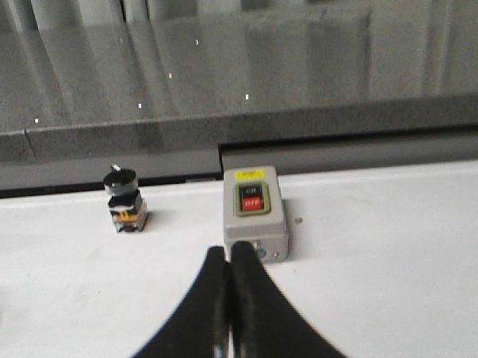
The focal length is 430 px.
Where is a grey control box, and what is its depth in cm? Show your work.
Location: (253, 208)
Edges: (223, 217), (284, 212)
Apparent span = sqrt((284 - 223)^2 + (217 - 212)^2) = 61 px
Physical span ≈ 5.7 cm
Depth = focal length * physical span / apparent span = 430 * 5.7 / 61 = 40.2 cm
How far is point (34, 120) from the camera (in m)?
0.543
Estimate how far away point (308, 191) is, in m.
0.510
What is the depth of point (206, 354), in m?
0.066
